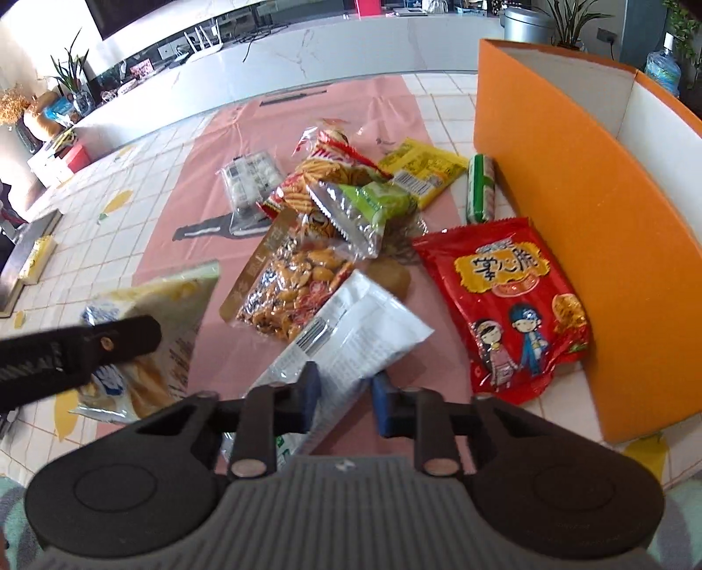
- Farther one, the spot at (127, 281) or the orange box near (570, 197)? Reply in plain English.
- Depth comparison of the spot at (127, 281) and the orange box near (570, 197): the farther is the spot at (127, 281).
- Which is farther out, the spot at (527, 186) or the red cartoon bag near (513, 298)? Reply in plain English.
- Between the spot at (527, 186) and the red cartoon bag near (513, 298), the one lying at greater depth is the spot at (527, 186).
- Could you estimate how much farther the yellow packet near (420, 166) is from the camera than the peanut bag near (289, 289)? Reply in plain English.
- Behind the peanut bag near (289, 289), at a greater camera distance, sits the yellow packet near (420, 166), by 5.8 centimeters.
- What's the distance to the green packet near (373, 205) from the camera position? Reply in plain English.
- The depth of the green packet near (373, 205) is 20.1 centimeters.
